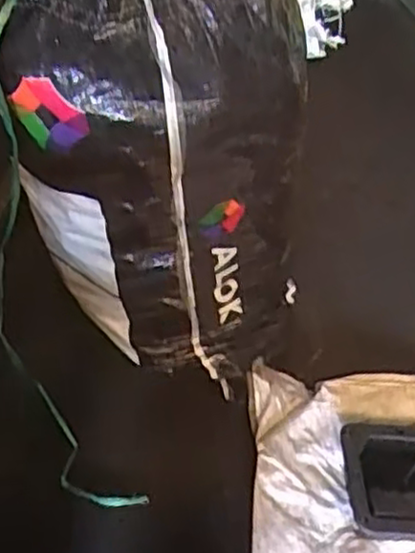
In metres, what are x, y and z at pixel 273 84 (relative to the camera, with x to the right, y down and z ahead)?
(0.066, -0.194, 0.714)

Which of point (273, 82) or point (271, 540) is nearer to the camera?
point (273, 82)

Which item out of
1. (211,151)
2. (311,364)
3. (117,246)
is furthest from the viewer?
(311,364)

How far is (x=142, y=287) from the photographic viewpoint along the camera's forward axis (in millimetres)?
873

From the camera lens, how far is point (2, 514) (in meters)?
0.91

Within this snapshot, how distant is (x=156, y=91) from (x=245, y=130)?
11.9 cm

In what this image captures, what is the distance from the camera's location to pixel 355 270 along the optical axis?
4.411ft

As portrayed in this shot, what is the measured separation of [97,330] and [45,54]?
0.41 metres

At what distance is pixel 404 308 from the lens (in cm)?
112.0

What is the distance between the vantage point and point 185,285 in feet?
2.80

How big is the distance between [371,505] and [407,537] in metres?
0.06

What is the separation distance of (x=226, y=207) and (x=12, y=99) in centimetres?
26.3

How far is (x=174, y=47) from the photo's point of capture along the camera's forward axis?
629 millimetres

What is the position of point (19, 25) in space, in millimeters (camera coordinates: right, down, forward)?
(-184, -246, 676)

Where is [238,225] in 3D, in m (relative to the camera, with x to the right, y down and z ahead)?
(0.037, -0.060, 0.853)

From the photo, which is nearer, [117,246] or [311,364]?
[117,246]

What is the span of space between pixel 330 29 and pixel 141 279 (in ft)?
2.78

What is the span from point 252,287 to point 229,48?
0.40 meters

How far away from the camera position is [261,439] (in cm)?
91.6

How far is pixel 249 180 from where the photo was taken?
0.80m

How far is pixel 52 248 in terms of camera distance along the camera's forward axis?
0.91 m

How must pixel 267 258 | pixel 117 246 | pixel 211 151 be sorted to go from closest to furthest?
pixel 211 151
pixel 117 246
pixel 267 258

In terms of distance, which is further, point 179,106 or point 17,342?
point 17,342
